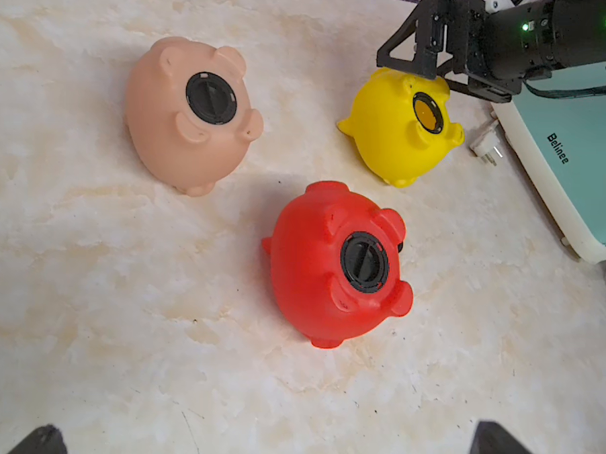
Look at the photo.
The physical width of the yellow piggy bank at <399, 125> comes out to 11.5 cm.
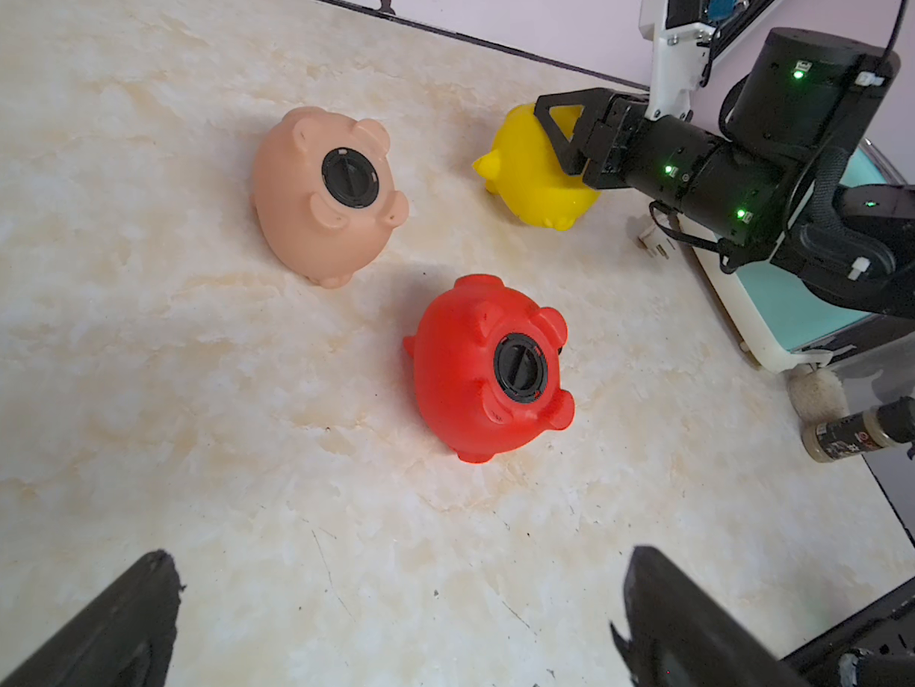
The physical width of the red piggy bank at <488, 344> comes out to 11.3 cm.
